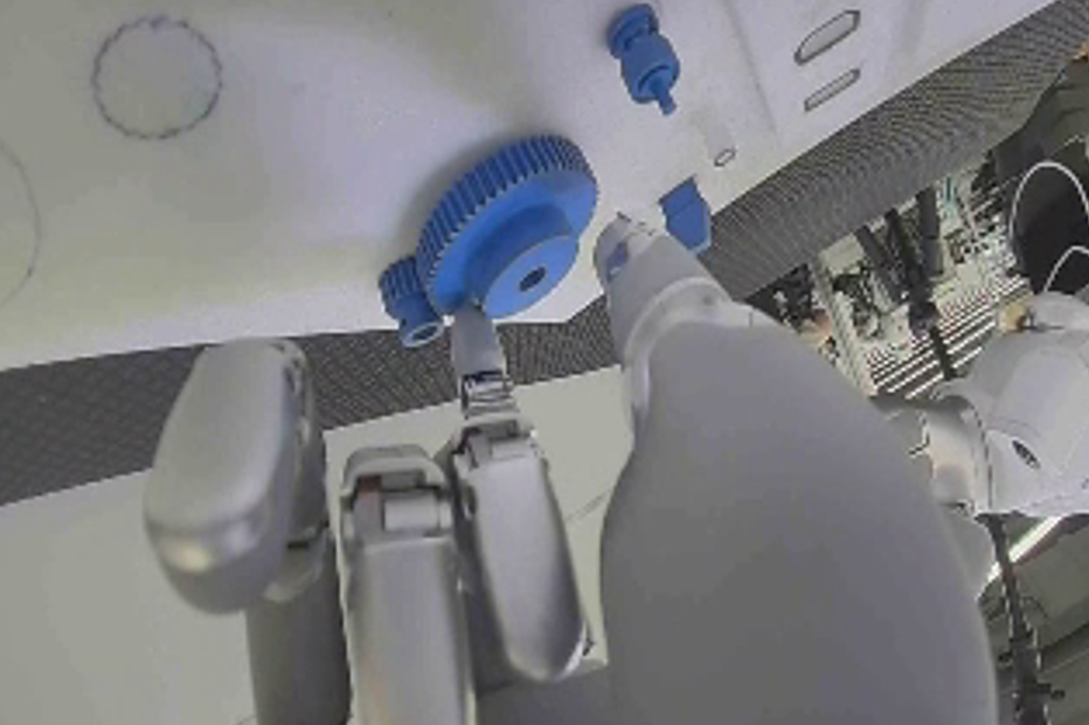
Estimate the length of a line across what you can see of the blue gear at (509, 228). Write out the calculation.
Actual size ~ 6.0 cm
Edge pixels: (433, 305), (580, 158)
Size in pixels = sqrt((580 - 433)**2 + (305 - 158)**2) = 208 px
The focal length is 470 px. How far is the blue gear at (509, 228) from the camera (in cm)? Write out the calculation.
Distance from the camera = focal length * actual size / size in pixels = 470 * 6.0 / 208 = 13.6 cm
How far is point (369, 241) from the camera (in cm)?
13.4
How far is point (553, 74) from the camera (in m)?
0.110
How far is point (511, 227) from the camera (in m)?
0.136
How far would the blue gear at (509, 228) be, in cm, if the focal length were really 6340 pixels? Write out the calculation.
Distance from the camera = focal length * actual size / size in pixels = 6340 * 6.0 / 208 = 182.9 cm
